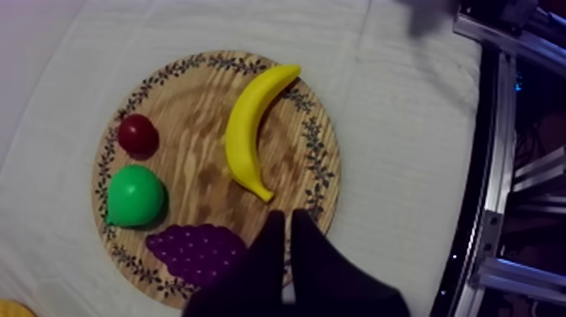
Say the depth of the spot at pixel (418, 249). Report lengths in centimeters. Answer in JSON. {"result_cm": 32}
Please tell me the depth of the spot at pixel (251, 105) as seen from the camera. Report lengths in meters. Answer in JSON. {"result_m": 0.36}
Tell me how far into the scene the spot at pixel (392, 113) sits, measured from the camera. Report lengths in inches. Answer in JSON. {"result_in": 14}
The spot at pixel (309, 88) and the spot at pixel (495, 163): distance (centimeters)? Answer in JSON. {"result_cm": 25}
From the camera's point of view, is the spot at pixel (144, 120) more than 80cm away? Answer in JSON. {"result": false}
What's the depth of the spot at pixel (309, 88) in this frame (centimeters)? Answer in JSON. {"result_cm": 39}
